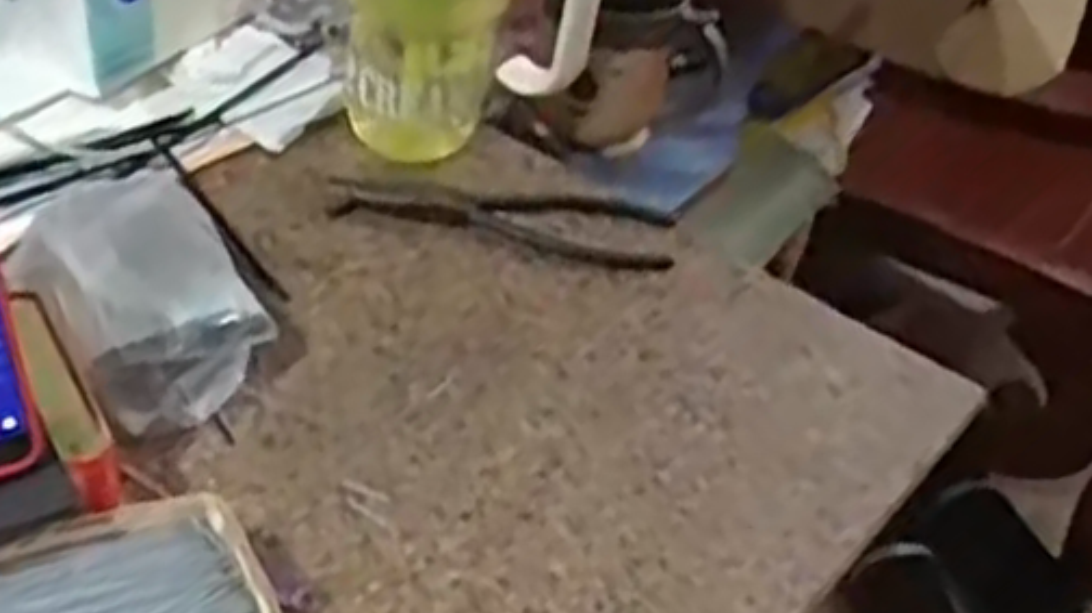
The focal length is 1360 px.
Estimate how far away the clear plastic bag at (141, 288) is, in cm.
59.6
